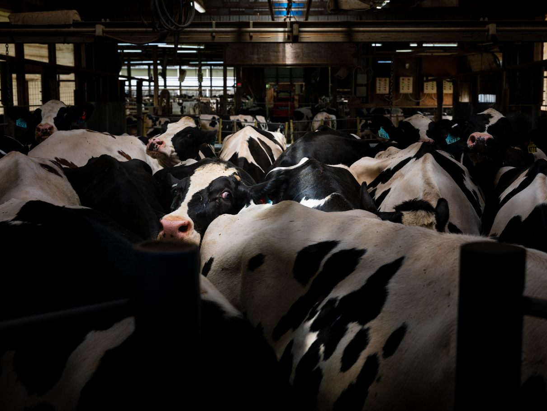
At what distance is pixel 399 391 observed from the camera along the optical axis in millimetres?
1956

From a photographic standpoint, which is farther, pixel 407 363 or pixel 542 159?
pixel 542 159

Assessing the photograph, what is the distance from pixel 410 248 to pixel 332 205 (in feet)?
6.39

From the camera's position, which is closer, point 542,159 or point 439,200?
point 439,200

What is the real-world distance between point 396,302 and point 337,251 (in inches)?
21.4

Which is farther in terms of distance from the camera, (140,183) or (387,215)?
(140,183)

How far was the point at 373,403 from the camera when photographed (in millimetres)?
2021

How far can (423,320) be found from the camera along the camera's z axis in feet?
6.73

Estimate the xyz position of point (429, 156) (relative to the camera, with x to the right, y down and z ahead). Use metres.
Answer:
(1.37, -0.43, 5.22)

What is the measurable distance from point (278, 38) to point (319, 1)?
11.9 metres

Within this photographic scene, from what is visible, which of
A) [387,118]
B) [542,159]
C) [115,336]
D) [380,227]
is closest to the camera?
[115,336]

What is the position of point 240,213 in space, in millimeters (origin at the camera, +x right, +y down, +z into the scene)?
(-200, 47, 3604)

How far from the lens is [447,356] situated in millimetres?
1866

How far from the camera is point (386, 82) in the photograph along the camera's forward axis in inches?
641

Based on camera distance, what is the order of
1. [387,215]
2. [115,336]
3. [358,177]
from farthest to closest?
[358,177] → [387,215] → [115,336]

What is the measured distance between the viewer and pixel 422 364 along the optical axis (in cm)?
193

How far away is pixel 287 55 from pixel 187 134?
1.79 metres

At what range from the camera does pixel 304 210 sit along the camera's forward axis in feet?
10.6

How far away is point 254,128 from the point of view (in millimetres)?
9274

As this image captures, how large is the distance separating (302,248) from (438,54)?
1162 cm

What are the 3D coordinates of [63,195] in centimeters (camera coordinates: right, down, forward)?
(-173, -8, 490)

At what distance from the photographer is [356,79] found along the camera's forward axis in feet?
39.2

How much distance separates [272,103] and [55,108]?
61.4 feet
